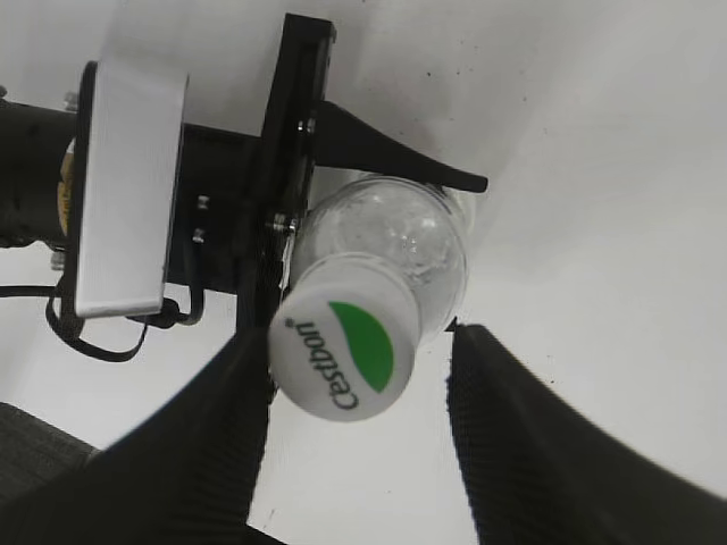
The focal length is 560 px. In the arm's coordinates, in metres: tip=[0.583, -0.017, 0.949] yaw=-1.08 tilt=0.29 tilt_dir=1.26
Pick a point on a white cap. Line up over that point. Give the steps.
White cap: pixel (343, 353)
Going straight down, the gripper lands at: (360, 368)
Error right in the image ~ -0.003 m
Error up in the image ~ 0.006 m
Image right, in the arm's axes = (cos(yaw), sin(yaw)) = (cos(-1.08), sin(-1.08)) = (0.471, -0.882)
Image up, in the arm's axes = (-sin(yaw), cos(yaw)) = (0.882, 0.471)
Move = error right * image right + error up * image up = -0.003 * (0.471, -0.882) + 0.006 * (0.882, 0.471) = (0.004, 0.005) m
Goal = tip + move = (0.583, -0.017) + (0.004, 0.005) = (0.587, -0.012) m
Length of the move = sqrt(0.004**2 + 0.005**2) = 0.006 m
Lined up already (within 0.02 m)? 0.006 < 0.02, so yes
